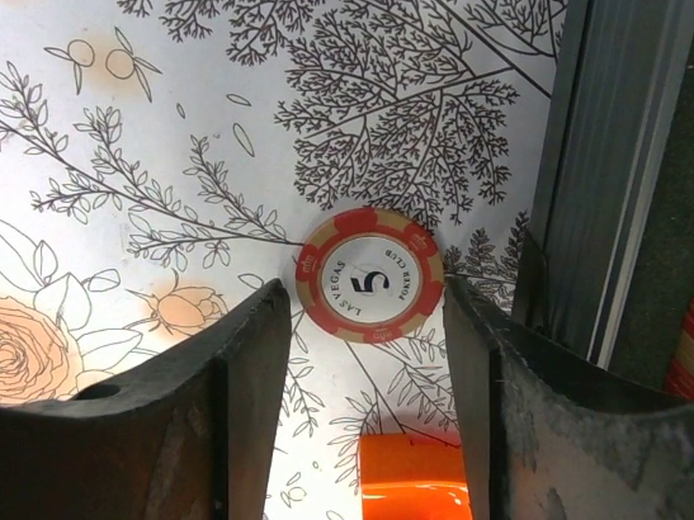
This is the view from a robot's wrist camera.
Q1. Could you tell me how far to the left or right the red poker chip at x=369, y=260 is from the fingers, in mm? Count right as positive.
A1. 1

